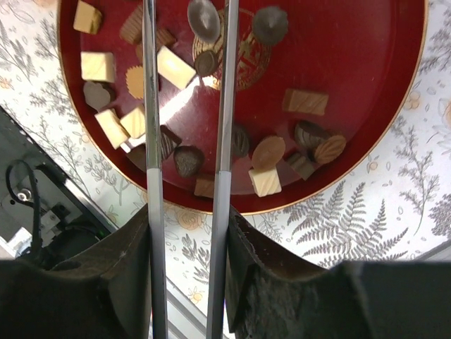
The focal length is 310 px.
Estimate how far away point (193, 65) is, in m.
0.28
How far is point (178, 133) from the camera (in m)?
0.30
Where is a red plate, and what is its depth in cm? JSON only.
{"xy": [347, 53], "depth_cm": 26.9}
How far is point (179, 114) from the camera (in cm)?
29.5
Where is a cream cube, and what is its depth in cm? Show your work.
Position in the image: (97, 68)
Edges: (81, 67), (113, 67)
Apparent span = 113 − 81 = 32 px
True span ≈ 2.9 cm
Depth = focal length × true span / apparent span = 310 × 2.9 / 32 = 28.1 cm
